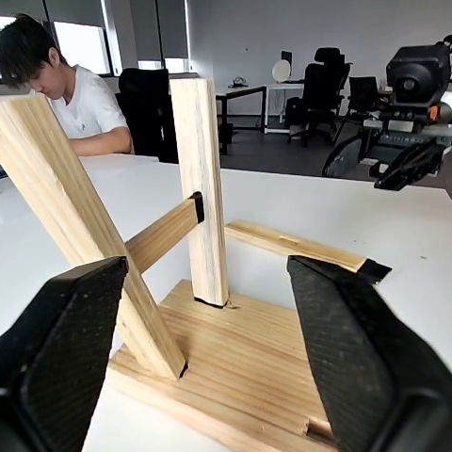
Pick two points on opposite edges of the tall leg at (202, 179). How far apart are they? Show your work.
Physical span ≈ 20.2 cm
Edge pixels: (191, 79), (216, 304)
Span in the image = √((216 − 191)² + (304 − 79)²) = 226 px
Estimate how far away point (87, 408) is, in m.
0.07
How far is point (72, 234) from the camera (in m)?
0.14
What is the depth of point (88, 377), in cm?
7.0
